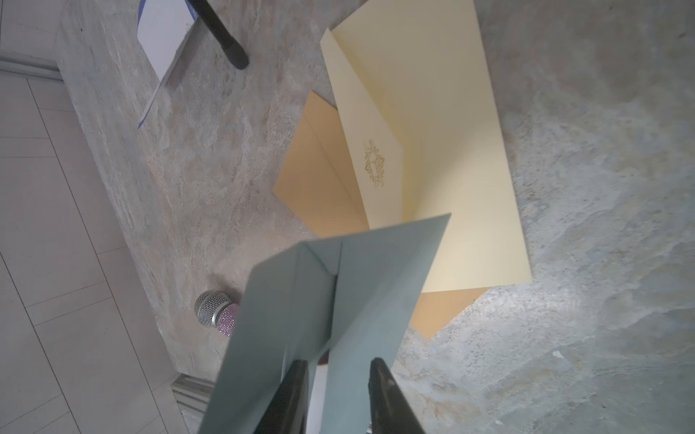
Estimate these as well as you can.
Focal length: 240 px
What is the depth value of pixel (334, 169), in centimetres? About 23.9 centimetres from the camera.
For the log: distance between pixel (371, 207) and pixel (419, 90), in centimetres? Best guess: 9.5 centimetres.
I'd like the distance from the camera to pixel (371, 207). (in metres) Estimated at 0.227 metres.
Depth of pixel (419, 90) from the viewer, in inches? Roughly 7.2 inches from the viewpoint.
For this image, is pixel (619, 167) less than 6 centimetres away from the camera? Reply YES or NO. NO.
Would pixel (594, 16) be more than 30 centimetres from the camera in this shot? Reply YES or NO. NO.
